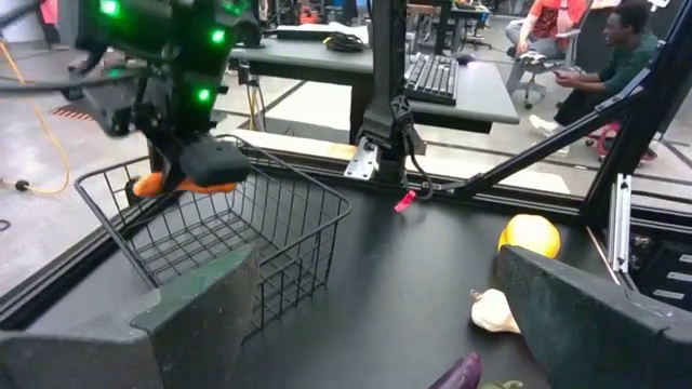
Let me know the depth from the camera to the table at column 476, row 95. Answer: about 975mm
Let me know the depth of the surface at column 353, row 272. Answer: about 486mm
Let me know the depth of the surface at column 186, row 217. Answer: about 574mm
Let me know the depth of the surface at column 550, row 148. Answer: about 544mm
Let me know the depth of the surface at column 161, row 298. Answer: about 69mm
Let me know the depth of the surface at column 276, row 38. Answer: about 1128mm
